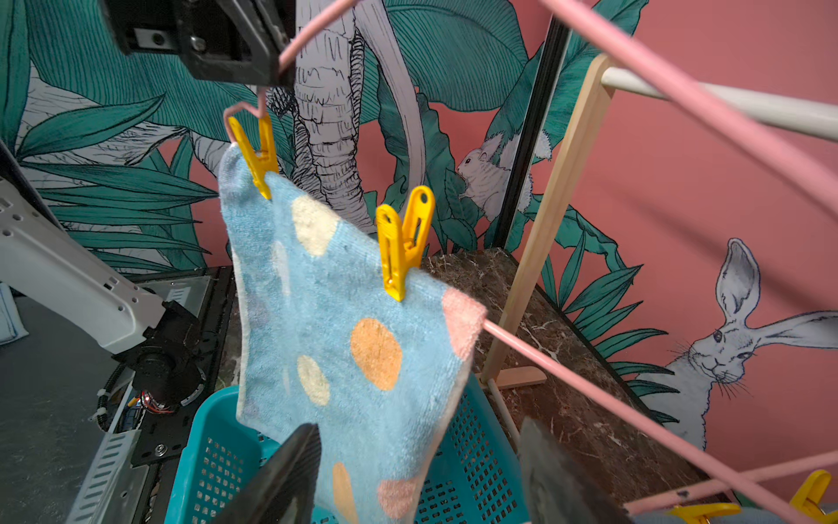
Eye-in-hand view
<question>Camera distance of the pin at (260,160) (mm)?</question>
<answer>Roughly 218 mm.</answer>
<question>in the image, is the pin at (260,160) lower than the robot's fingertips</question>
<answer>No.</answer>
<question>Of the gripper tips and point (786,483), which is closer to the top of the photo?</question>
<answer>The gripper tips.</answer>
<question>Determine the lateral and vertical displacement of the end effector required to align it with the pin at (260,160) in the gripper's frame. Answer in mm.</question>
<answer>117 mm left, 58 mm up.</answer>
